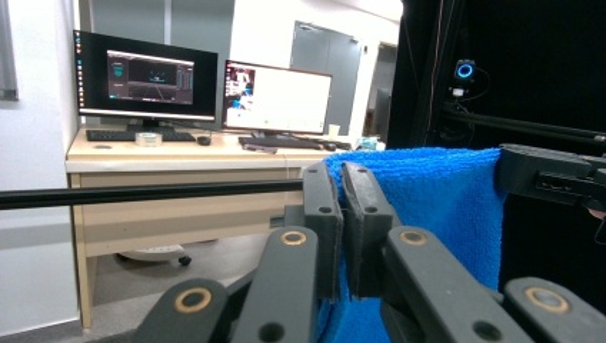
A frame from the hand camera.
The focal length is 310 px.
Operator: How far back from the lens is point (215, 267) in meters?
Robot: 1.74 m
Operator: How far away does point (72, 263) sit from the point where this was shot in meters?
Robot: 1.13 m
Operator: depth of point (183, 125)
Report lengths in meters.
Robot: 1.67 m
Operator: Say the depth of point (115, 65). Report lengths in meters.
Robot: 1.37 m
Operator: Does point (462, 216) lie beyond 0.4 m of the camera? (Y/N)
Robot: N
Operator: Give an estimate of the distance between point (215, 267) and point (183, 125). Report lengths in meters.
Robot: 0.81 m
